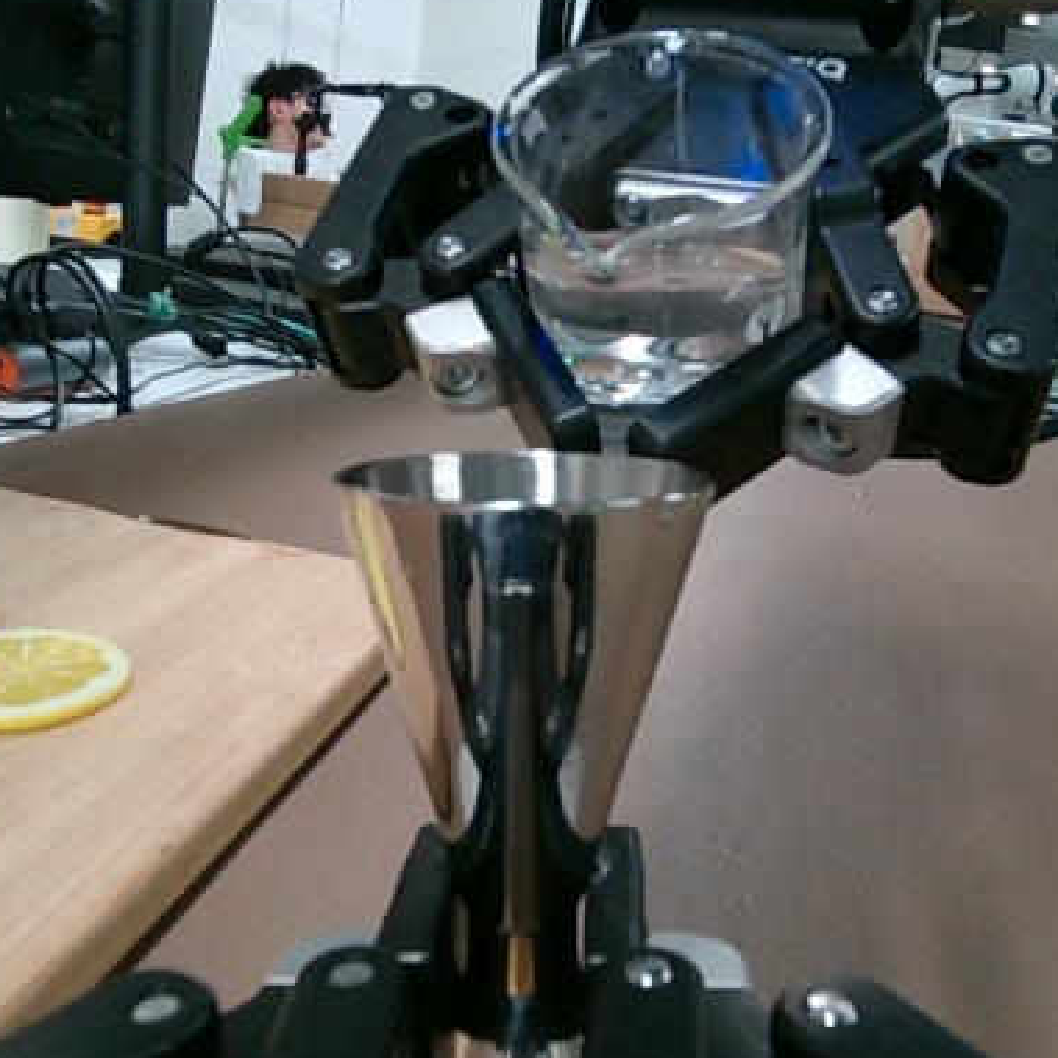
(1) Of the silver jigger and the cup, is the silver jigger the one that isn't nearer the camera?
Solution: no
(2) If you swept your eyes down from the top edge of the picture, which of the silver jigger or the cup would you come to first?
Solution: the cup
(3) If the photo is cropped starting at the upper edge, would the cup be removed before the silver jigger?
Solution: yes
